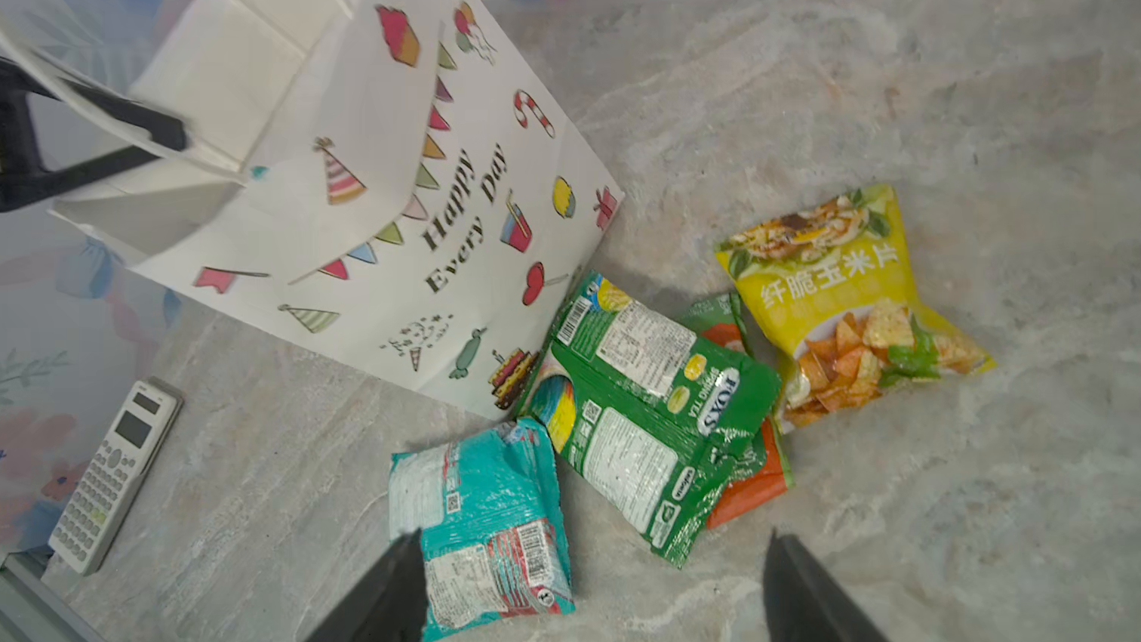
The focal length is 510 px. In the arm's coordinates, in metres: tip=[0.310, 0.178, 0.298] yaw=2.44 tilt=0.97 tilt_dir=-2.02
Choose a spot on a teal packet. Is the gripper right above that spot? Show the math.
Teal packet: pixel (476, 492)
Spot straight below the gripper: (734, 545)
Error right in the picture ≈ -0.171 m
Error up in the picture ≈ 0.032 m
Picture right, in the arm's axes = (cos(yaw), sin(yaw)) = (cos(2.44), sin(2.44)) = (-0.764, 0.645)
Picture up, in the arm's axes = (-sin(yaw), cos(yaw)) = (-0.645, -0.764)
Move = error right × picture right + error up × picture up = -0.171 × (-0.764, 0.645) + 0.032 × (-0.645, -0.764) = (0.110, -0.135) m
New position = tip + move = (0.310, 0.178) + (0.110, -0.135) = (0.420, 0.043) m
Length of the move = √(0.110² + (-0.135)²) = 0.174 m
Lined up (within 0.02 m)? 0.174 ≥ 0.02, so no
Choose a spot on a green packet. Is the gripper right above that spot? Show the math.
Green packet: pixel (652, 407)
Spot straight below the gripper: (734, 545)
Error right in the picture ≈ -0.040 m
Error up in the picture ≈ 0.078 m
Picture right, in the arm's axes = (cos(yaw), sin(yaw)) = (cos(2.44), sin(2.44)) = (-0.764, 0.645)
Picture up, in the arm's axes = (-sin(yaw), cos(yaw)) = (-0.645, -0.764)
Move = error right × picture right + error up × picture up = -0.040 × (-0.764, 0.645) + 0.078 × (-0.645, -0.764) = (-0.020, -0.085) m
New position = tip + move = (0.310, 0.178) + (-0.020, -0.085) = (0.290, 0.093) m
Length of the move = √((-0.020)² + (-0.085)²) = 0.087 m
Lined up (within 0.02 m)? 0.087 ≥ 0.02, so no
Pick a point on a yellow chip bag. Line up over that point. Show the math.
Yellow chip bag: pixel (818, 268)
Spot straight below the gripper: (734, 545)
Error right in the picture ≈ 0.078 m
Error up in the picture ≈ 0.155 m
Picture right, in the arm's axes = (cos(yaw), sin(yaw)) = (cos(2.44), sin(2.44)) = (-0.764, 0.645)
Picture up, in the arm's axes = (-sin(yaw), cos(yaw)) = (-0.645, -0.764)
Move = error right × picture right + error up × picture up = 0.078 × (-0.764, 0.645) + 0.155 × (-0.645, -0.764) = (-0.160, -0.068) m
New position = tip + move = (0.310, 0.178) + (-0.160, -0.068) = (0.150, 0.110) m
Length of the move = √((-0.160)² + (-0.068)²) = 0.174 m
Lined up before moving (within 0.02 m)? 0.174 ≥ 0.02, so no
